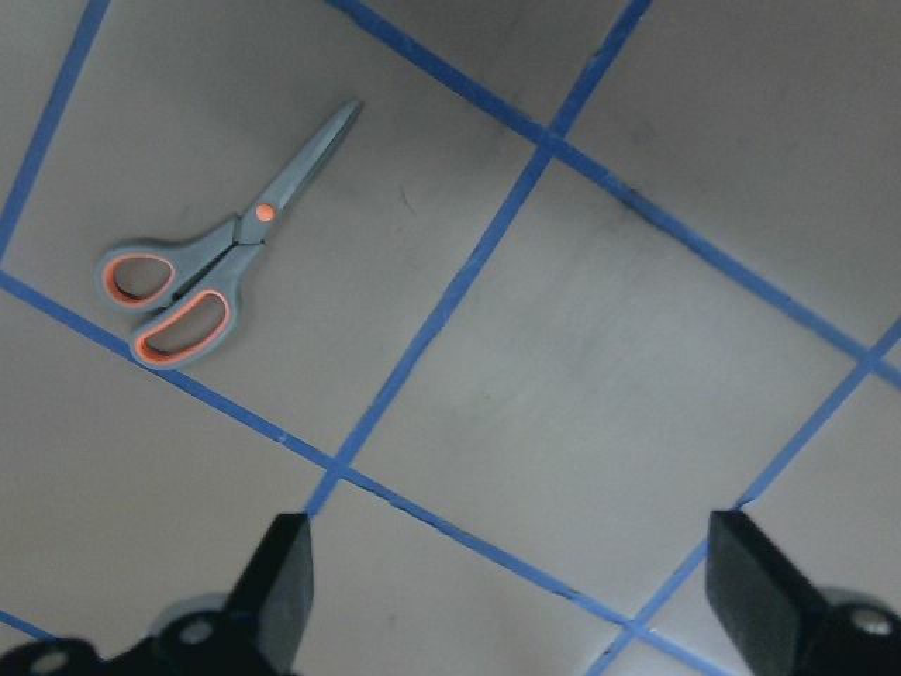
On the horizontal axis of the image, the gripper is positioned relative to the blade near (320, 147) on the right.
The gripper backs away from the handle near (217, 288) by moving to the right.
